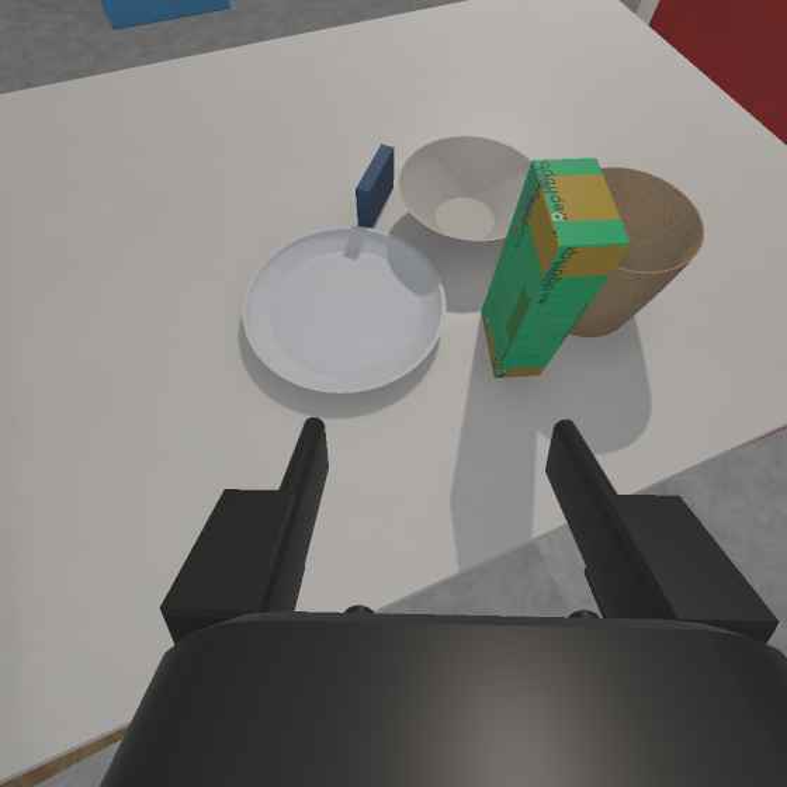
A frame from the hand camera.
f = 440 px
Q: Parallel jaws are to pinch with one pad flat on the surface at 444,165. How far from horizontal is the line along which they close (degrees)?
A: 44
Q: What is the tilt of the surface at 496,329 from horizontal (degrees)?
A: 90
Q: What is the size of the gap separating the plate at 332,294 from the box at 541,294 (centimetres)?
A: 3.3
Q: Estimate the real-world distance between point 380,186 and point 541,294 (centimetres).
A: 22.5
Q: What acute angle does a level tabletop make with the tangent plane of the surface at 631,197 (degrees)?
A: 88
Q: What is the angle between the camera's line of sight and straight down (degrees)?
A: 25
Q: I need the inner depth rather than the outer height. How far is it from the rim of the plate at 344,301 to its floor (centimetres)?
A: 1.1
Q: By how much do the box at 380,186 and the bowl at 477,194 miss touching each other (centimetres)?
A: 1.5
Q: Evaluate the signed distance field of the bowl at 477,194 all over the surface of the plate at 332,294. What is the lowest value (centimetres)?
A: 1.9
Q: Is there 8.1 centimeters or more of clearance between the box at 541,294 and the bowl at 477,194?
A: no
